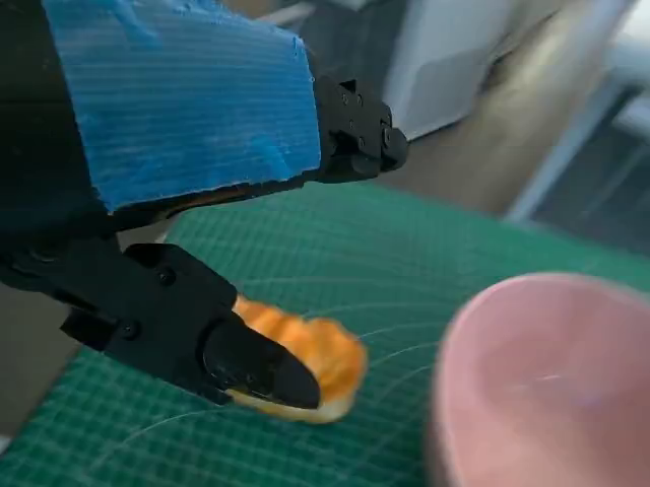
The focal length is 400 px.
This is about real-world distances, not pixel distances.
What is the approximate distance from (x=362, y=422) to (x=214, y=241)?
184 mm

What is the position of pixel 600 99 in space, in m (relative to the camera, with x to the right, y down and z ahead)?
(0.602, -0.318, 0.857)

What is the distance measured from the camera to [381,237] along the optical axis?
37.5 centimetres

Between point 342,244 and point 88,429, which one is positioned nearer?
point 88,429

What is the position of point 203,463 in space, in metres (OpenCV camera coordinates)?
(-0.068, 0.124, 0.225)

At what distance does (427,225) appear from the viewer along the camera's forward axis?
398mm

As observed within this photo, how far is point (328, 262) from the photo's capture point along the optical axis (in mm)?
345

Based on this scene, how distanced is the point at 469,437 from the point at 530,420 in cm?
4.7

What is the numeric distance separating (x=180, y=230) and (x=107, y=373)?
13.0 centimetres

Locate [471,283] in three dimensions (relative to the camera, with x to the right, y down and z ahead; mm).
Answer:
(133, 34, 356)

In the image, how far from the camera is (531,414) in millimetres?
262

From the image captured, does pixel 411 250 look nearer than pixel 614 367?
No

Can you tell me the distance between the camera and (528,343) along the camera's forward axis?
262mm

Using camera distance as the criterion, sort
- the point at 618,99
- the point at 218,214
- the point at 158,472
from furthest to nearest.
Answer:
the point at 618,99, the point at 218,214, the point at 158,472

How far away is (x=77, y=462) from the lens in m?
0.21

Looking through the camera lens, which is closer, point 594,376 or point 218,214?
point 594,376

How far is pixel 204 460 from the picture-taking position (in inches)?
8.92

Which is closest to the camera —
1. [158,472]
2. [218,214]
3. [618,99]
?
[158,472]

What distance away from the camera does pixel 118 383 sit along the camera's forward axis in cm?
24.6

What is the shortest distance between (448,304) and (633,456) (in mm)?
148

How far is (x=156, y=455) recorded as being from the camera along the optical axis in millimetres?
224

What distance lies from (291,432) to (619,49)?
0.95 m
